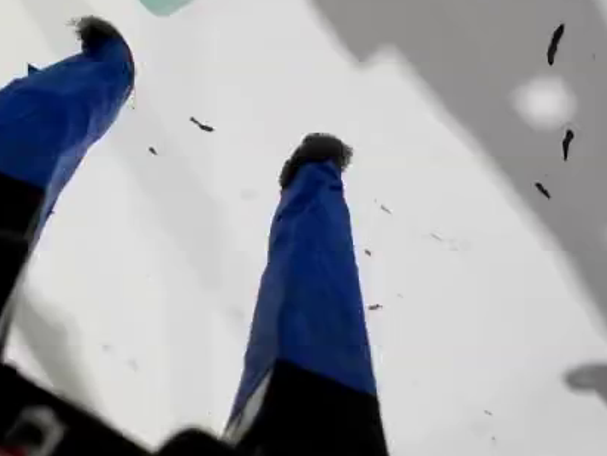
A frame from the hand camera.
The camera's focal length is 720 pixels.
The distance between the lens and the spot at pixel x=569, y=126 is 174 mm.
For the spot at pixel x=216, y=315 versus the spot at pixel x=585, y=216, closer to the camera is the spot at pixel x=585, y=216.
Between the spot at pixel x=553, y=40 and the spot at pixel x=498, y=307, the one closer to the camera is the spot at pixel x=553, y=40.
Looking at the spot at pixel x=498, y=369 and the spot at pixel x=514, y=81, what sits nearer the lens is the spot at pixel x=514, y=81.
